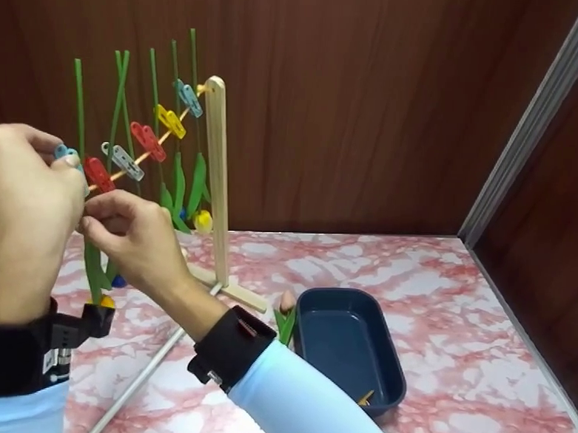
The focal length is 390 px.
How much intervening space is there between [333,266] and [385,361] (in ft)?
0.87

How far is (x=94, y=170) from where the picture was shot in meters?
0.38

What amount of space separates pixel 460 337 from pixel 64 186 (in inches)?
31.26

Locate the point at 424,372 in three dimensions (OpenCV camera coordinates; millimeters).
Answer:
(251, 291, 744)

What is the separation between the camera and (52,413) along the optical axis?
0.27 metres

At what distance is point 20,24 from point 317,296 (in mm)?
736

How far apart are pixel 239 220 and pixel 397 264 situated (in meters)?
0.40

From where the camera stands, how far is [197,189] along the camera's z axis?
606mm

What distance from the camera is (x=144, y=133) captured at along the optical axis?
0.44 metres

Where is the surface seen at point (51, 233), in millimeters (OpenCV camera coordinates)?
(-166, 11, 257)

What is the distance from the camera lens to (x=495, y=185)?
995 millimetres

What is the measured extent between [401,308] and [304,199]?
0.34 metres

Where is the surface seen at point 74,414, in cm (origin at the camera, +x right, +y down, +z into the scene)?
(-35.1, 32.5, 58.7)

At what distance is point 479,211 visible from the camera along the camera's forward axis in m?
1.04

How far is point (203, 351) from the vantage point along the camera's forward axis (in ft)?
1.17

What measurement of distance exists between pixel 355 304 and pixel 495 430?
11.86 inches

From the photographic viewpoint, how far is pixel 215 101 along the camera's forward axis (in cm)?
53.8

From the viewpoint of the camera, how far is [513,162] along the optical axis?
954 mm
